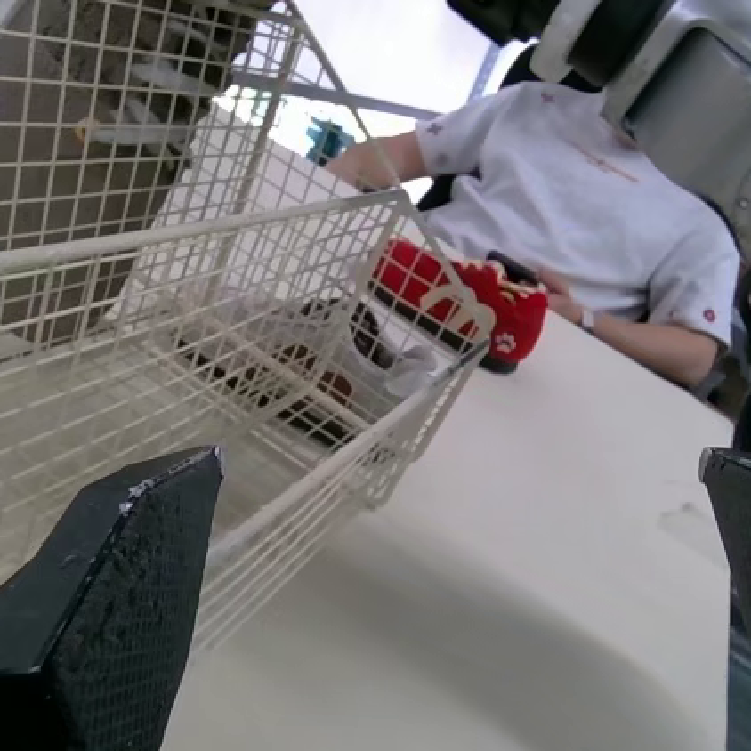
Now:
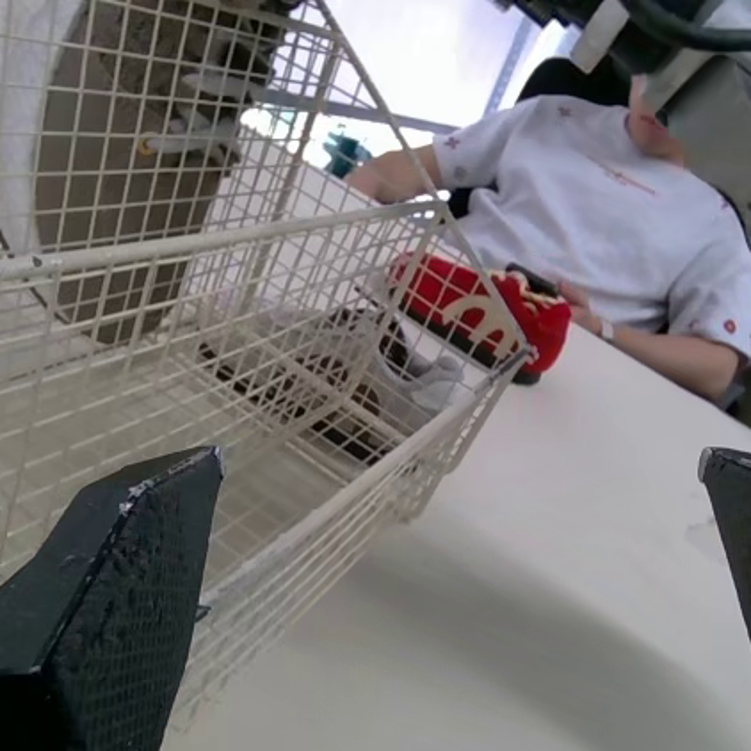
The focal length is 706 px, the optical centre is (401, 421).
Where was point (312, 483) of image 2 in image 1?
[277, 471]
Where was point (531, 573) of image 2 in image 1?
[496, 566]
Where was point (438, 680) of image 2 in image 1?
[395, 675]
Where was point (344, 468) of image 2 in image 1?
[309, 456]
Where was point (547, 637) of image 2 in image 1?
[509, 631]
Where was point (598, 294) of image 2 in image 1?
[579, 282]
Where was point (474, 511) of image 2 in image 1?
[440, 503]
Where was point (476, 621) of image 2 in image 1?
[437, 615]
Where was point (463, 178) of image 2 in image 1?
[445, 165]
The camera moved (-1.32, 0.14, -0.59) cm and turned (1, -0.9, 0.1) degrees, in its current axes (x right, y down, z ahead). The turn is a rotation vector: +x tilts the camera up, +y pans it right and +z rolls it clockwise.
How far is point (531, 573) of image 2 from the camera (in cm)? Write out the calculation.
Match in image 1: (496, 566)
Lens distortion: small
With the camera's turn undone = (496, 566) rotated by (-1, 0.9, -0.1) degrees = (508, 579)
Shift in x = 508 − 531 = -23 px
Pixels from centre = 508 − 401 = 107 px
Depth = (focal length × move right − pixels from centre × move ahead) ÷ shift = (706 × (-1.32) − 107 × (-0.59)) ÷ (-23) = (-931.92 − (-63.13)) ÷ (-23) = -868.79 ÷ (-23) = 37.8 cm
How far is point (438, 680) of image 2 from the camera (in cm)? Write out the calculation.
Match in image 1: (395, 675)
Lens distortion: small
With the camera's turn undone = (395, 675) rotated by (-1, 0.9, -0.1) degrees = (407, 689)
Shift in x = 407 − 438 = -31 px
Pixels from centre = 407 − 401 = 6 px
Depth = (focal length × move right − pixels from centre × move ahead) ÷ shift = (706 × (-1.32) − 6 × (-0.59)) ÷ (-31) = (-931.92 − (-3.54)) ÷ (-31) = -928.38 ÷ (-31) = 29.9 cm
